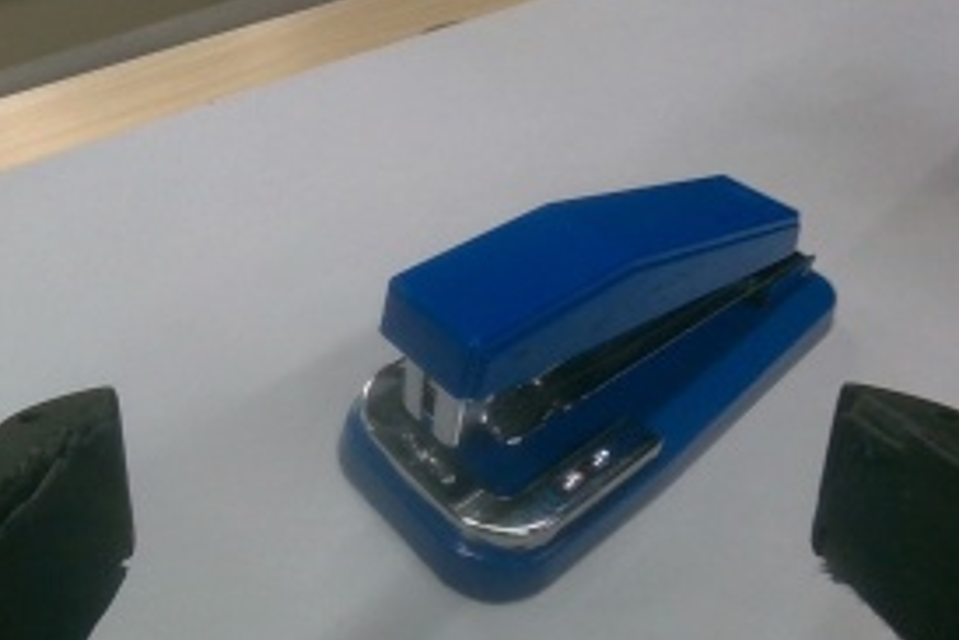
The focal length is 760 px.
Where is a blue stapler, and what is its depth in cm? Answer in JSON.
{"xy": [596, 326], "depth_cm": 14.0}
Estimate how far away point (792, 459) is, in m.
0.173
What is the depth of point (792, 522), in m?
0.161
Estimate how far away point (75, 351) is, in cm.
19.6
